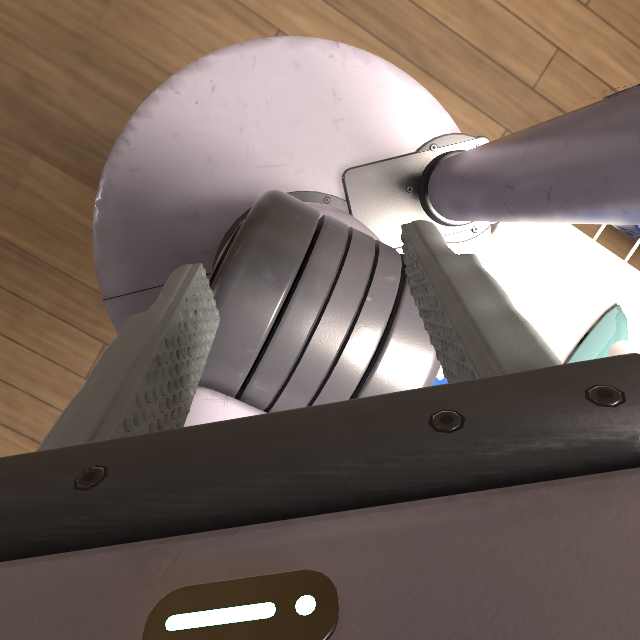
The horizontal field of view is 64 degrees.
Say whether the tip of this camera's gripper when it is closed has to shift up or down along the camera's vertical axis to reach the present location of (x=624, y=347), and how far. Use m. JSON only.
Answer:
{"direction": "down", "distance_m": 0.057}

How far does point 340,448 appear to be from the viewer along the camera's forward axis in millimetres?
68

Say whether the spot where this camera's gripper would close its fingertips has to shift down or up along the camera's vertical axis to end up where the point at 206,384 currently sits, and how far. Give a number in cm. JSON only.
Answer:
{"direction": "down", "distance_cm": 4.8}

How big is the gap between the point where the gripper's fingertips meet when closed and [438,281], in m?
0.065

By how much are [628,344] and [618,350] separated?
18 mm

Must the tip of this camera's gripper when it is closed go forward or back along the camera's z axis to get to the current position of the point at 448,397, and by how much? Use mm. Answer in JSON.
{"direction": "back", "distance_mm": 112}

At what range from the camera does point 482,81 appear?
1581mm

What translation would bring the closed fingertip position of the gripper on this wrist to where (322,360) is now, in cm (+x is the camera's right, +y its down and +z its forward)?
(0.6, 3.5, 4.1)

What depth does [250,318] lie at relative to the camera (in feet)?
0.722

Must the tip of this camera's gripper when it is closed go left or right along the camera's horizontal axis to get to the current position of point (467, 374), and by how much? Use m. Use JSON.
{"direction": "right", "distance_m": 0.034}

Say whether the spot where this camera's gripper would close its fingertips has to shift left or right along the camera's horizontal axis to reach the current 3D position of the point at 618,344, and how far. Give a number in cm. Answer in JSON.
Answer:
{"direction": "right", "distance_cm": 45.1}

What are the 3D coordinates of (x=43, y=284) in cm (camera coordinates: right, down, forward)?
(-87.8, -11.3, 161.9)

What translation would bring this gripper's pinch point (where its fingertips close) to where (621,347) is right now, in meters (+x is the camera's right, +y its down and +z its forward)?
(0.451, 0.057, 0.569)

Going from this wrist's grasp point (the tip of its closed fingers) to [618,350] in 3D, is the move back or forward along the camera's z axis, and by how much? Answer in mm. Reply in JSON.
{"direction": "forward", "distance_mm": 569}

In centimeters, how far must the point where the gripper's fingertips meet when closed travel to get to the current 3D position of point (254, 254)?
4.4

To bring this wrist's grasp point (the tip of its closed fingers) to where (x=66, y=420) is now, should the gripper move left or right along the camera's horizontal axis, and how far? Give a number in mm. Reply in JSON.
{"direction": "left", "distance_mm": 48}

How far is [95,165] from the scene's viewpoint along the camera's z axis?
1.559 metres

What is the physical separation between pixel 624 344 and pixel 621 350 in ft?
0.045

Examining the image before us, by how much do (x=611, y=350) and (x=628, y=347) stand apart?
24 mm

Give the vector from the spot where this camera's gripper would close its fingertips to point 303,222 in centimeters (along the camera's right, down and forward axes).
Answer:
(-0.3, -2.9, 5.3)
